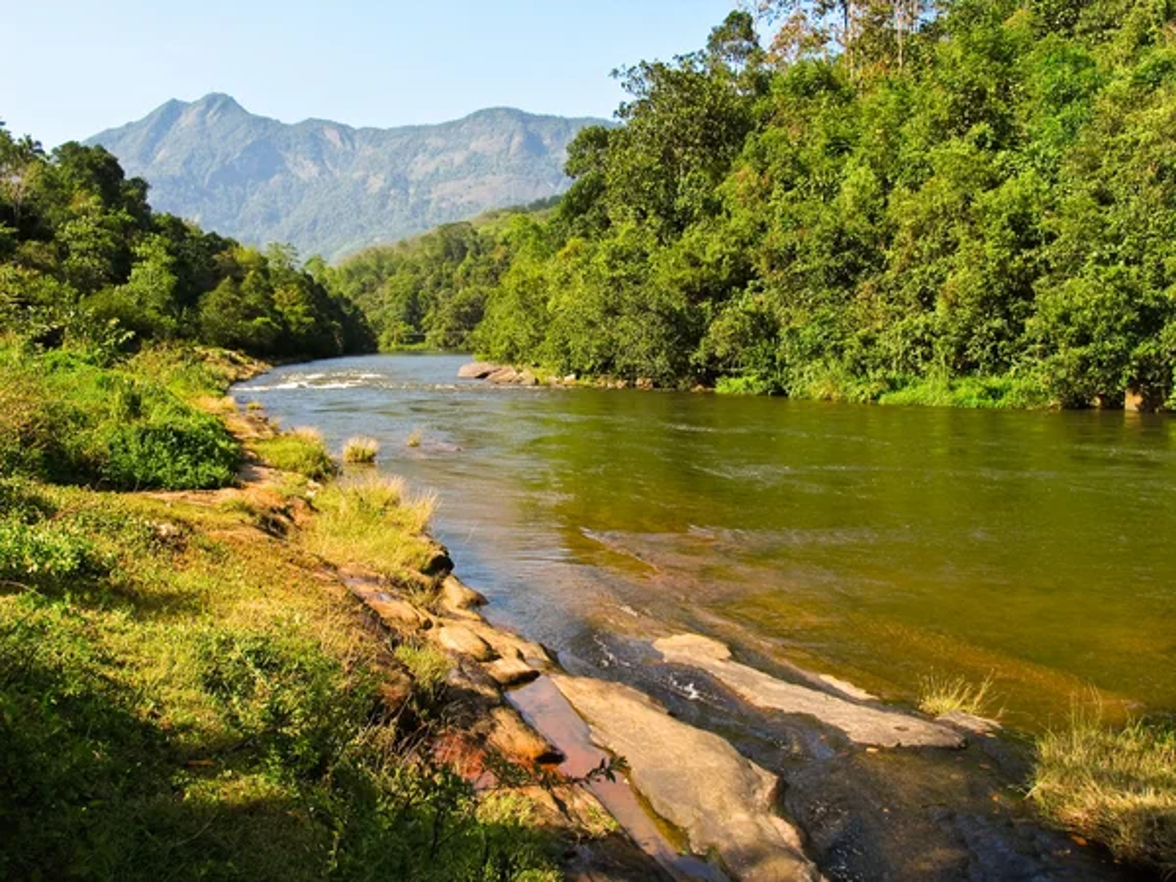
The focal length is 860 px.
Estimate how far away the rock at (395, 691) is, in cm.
731.2
